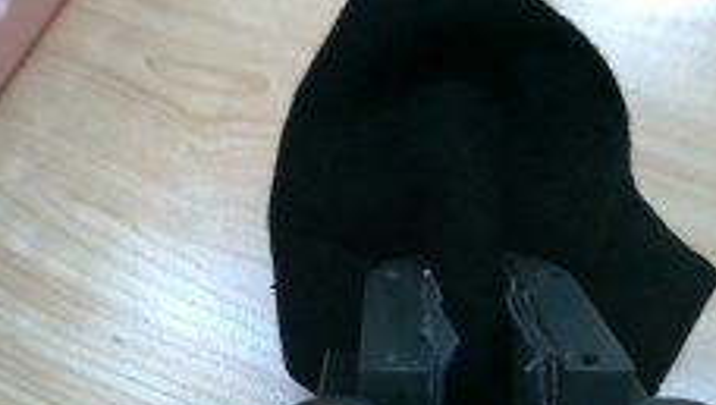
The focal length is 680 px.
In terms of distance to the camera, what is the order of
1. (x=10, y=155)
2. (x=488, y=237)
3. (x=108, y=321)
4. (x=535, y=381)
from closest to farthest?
(x=535, y=381), (x=488, y=237), (x=108, y=321), (x=10, y=155)

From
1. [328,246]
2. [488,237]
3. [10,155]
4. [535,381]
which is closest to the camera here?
[535,381]

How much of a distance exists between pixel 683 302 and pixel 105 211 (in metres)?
0.146

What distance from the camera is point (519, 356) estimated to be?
0.085 m

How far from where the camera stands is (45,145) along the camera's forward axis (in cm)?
19.3

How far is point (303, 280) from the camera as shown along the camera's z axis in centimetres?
13.0

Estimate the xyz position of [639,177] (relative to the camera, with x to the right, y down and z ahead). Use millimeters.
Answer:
(76, -7, 182)

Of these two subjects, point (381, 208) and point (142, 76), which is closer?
point (381, 208)

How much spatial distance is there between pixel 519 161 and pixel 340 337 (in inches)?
1.84

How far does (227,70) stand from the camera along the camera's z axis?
203mm

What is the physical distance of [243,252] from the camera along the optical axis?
0.580 ft

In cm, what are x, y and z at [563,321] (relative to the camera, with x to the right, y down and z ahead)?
(2.6, 1.5, 8.4)

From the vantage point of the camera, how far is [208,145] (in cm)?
19.1

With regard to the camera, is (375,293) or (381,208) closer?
(375,293)

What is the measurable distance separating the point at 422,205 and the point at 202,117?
0.327 ft

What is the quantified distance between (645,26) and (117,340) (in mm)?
172

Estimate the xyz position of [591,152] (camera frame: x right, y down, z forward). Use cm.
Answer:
(4.1, -0.9, 11.9)

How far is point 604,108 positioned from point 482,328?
48 mm

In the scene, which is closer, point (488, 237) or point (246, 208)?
point (488, 237)

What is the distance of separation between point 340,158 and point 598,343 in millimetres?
58

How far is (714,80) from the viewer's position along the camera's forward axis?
195 millimetres

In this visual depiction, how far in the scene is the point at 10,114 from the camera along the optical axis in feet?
0.651

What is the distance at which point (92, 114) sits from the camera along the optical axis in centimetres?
19.8
